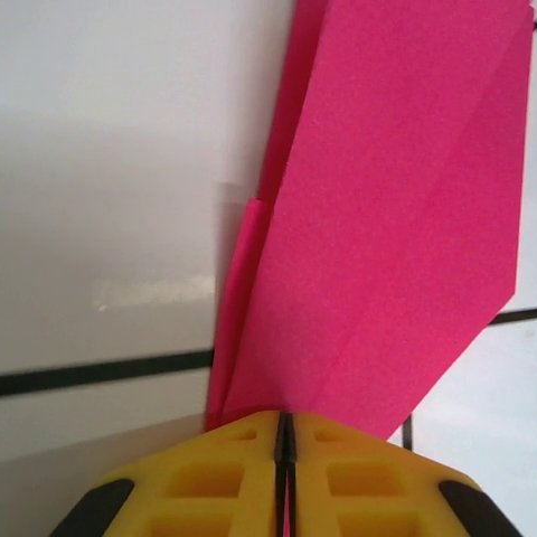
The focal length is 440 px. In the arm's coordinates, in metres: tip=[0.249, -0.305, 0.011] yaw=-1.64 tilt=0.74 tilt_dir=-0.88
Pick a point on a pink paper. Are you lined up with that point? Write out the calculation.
Pink paper: at (399, 81)
Spot straight below the gripper: (276, 427)
Error right in the image ≈ 0.030 m
Error up in the image ≈ 0.080 m
Image right, in the arm's axes = (cos(yaw), sin(yaw)) = (cos(-1.64), sin(-1.64)) = (-0.069, -0.998)
Image up, in the arm's axes = (-sin(yaw), cos(yaw)) = (0.998, -0.069)
Move = error right × image right + error up × image up = 0.030 × (-0.069, -0.998) + 0.080 × (0.998, -0.069) = (0.078, -0.035) m
New position = tip + move = (0.249, -0.305) + (0.078, -0.035) = (0.327, -0.340) m
Length of the move = √(0.078² + (-0.035)²) = 0.085 m
Lined up (within 0.02 m)? 0.085 ≥ 0.02, so no
